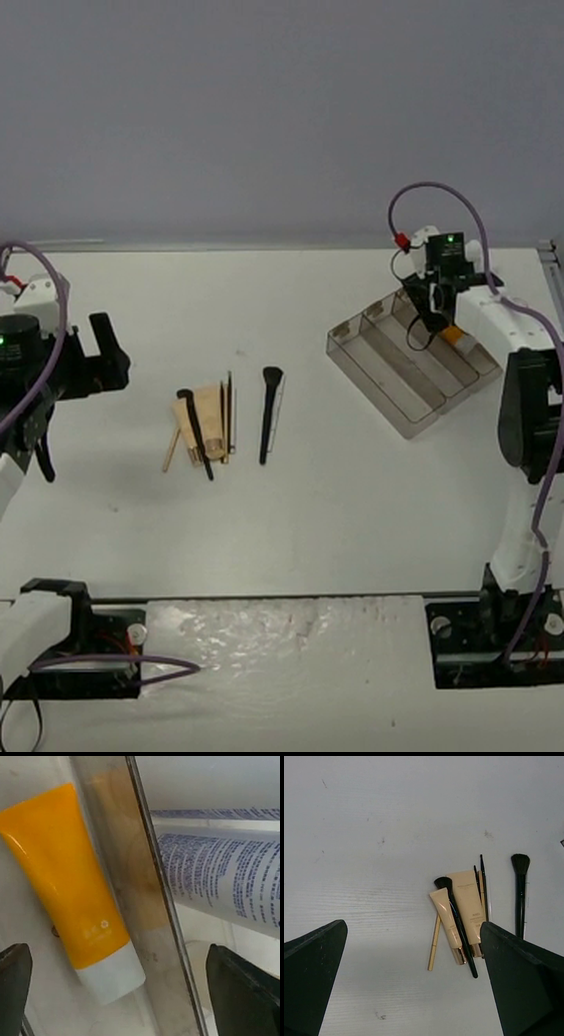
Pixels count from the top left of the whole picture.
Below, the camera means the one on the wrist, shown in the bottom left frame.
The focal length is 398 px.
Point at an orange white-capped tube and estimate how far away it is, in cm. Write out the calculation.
Pixel: (68, 895)
Edges: (30, 799), (114, 1001)
Size in the image = sqrt((114 - 30)^2 + (1001 - 799)^2) = 219 px
Real size: about 11.6 cm
Depth = focal length * real size / size in the image = 398 * 11.6 / 219 = 21.1 cm
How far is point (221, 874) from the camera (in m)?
0.165
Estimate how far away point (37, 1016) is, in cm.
22.5
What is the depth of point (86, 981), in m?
0.213
